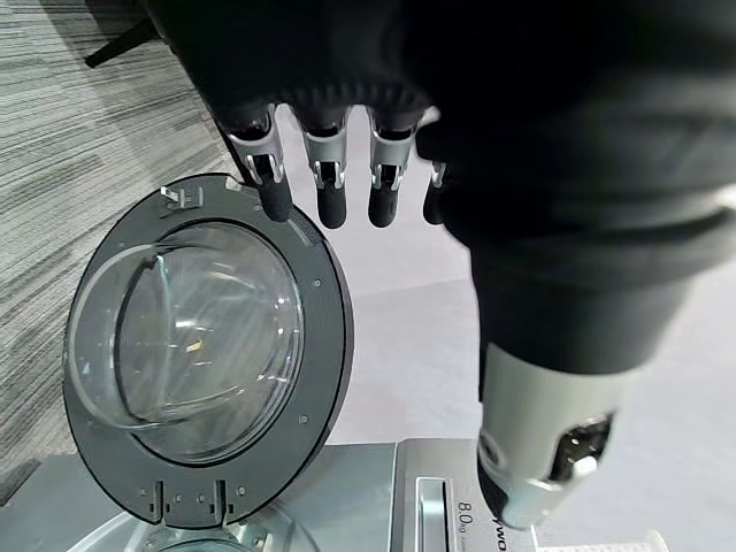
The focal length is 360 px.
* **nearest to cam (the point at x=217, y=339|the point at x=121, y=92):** point at x=217, y=339
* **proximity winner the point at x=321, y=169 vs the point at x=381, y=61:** point at x=381, y=61
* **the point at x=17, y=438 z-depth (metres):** 0.601
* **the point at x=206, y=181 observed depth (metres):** 0.492
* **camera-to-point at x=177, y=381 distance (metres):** 0.446
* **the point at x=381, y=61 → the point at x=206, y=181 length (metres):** 0.498
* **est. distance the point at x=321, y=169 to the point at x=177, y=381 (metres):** 0.393
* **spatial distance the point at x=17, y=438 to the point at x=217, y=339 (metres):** 0.463
